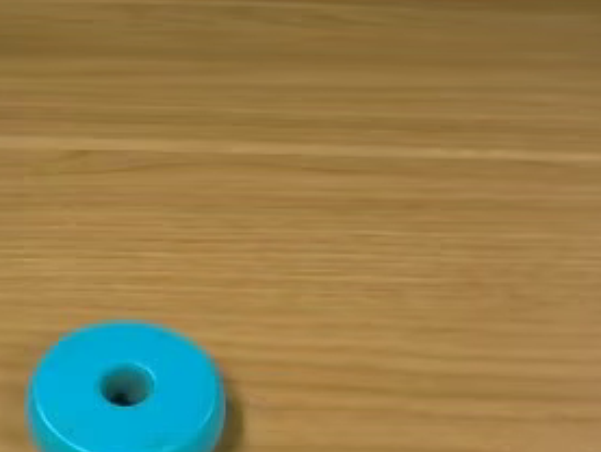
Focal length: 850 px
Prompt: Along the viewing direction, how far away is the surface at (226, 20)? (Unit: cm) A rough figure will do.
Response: 53 cm

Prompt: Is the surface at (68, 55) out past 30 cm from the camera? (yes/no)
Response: yes

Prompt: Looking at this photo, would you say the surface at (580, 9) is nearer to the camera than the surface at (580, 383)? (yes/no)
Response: no

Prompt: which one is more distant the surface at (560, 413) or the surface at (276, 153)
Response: the surface at (276, 153)

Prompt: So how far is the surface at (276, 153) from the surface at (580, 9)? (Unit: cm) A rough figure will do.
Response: 29 cm

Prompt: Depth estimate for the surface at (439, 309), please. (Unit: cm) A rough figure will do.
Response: 34 cm

